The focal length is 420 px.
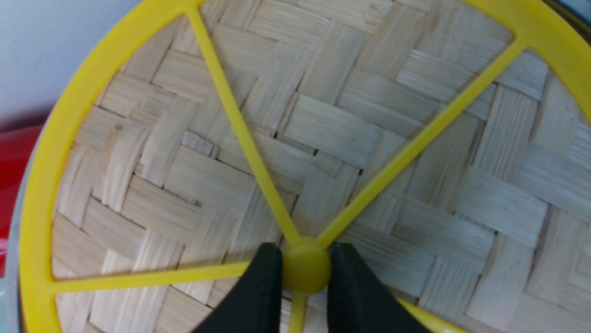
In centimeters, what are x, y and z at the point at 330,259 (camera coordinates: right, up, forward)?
(0.9, -2.3, 11.2)

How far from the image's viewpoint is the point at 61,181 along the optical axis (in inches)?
5.46

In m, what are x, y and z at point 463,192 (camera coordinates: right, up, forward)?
(0.049, -0.006, 0.122)

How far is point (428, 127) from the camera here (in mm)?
125

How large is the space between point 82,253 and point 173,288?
0.111ft

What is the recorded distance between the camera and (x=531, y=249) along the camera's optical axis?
0.386 feet

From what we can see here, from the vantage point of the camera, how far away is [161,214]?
130mm

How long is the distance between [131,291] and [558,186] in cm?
13.0

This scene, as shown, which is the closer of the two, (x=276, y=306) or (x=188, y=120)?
(x=276, y=306)

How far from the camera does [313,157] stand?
0.129 m

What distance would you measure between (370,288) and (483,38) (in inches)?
3.54

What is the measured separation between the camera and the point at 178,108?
13.6 centimetres

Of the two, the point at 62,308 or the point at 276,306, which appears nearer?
the point at 276,306

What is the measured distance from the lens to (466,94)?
12.7 centimetres

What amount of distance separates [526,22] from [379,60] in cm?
4.7

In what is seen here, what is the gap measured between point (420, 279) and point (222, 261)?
58 mm

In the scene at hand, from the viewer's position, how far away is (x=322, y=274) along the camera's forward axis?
0.115m

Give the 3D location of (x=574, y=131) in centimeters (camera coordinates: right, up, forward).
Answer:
(8.3, 1.2, 12.5)

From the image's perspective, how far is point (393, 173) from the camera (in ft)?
0.408

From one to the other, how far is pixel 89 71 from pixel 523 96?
0.139m
